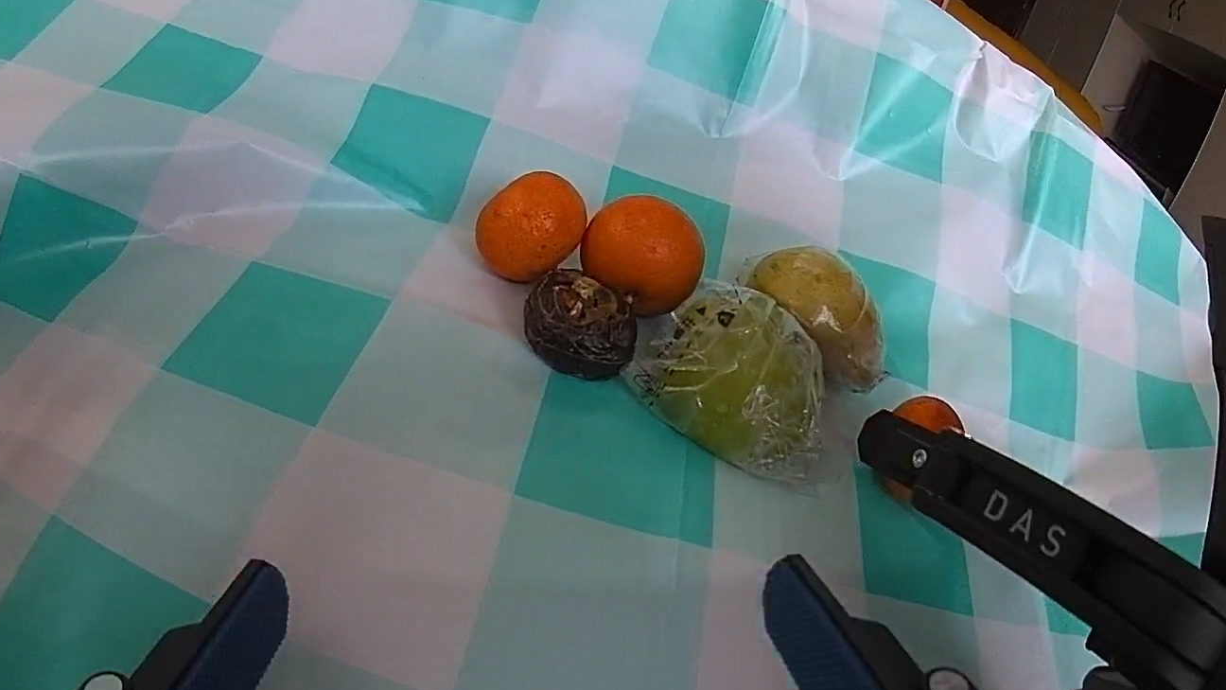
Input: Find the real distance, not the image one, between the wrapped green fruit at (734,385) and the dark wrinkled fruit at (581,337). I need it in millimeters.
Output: 48 millimeters
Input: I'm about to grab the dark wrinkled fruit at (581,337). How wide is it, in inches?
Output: 1.5 inches
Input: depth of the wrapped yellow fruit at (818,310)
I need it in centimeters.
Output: 17.6 centimeters
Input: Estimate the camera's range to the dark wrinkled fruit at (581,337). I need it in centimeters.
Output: 17.5 centimeters
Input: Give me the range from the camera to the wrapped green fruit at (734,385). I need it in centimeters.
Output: 16.3 centimeters
